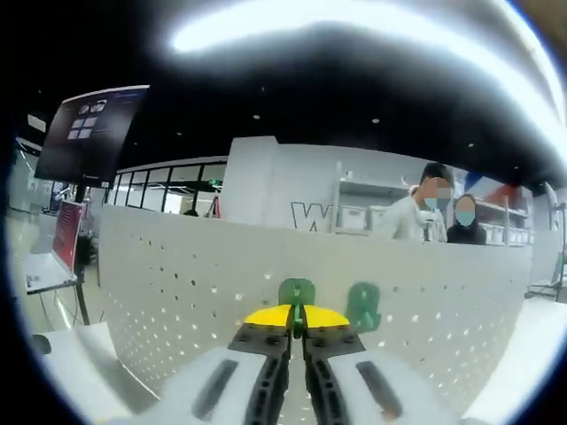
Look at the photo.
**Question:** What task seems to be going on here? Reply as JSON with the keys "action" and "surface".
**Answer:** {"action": "placing or removing a green piece with a gripper", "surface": "white pegboard"}

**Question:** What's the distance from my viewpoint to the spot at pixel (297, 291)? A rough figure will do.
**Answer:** In this image, the depth of the spot at pixel (297, 291) is roughly 12 cm.

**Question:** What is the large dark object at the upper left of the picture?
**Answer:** It is a display screen.

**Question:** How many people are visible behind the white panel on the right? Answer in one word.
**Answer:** Two

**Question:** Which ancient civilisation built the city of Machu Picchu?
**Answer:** Machu Picchu was built by the Inca.

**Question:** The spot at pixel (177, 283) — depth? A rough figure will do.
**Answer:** The z-distance from the camera to the spot at pixel (177, 283) is 16 cm.

